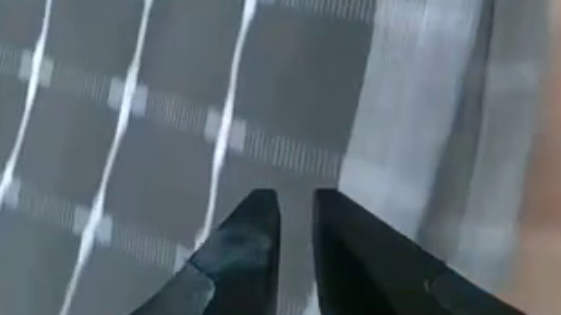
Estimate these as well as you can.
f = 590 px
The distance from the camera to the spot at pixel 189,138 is 14.7 centimetres.
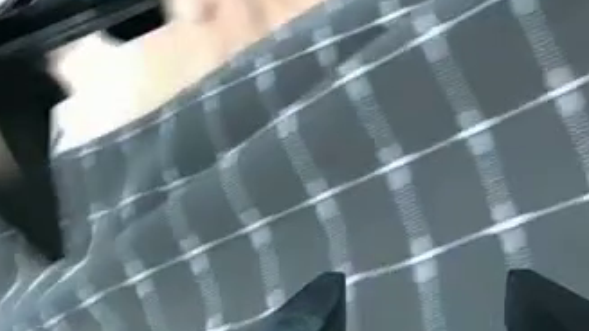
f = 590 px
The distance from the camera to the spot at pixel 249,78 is 28.0 centimetres.
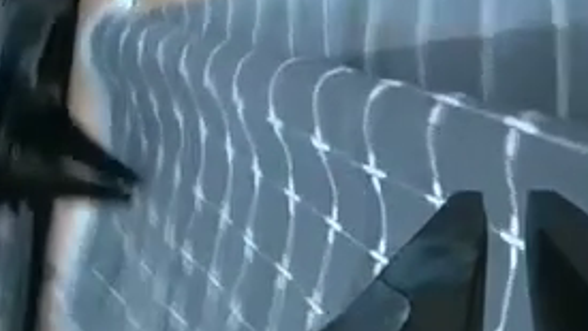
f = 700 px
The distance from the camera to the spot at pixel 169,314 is 41.9 centimetres.
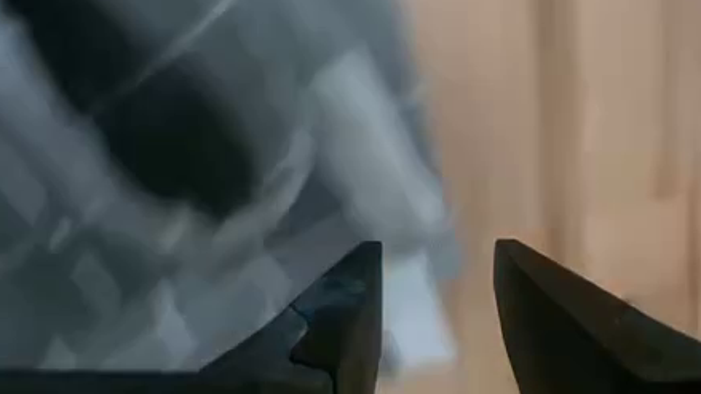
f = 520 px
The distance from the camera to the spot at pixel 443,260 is 15.9 centimetres.
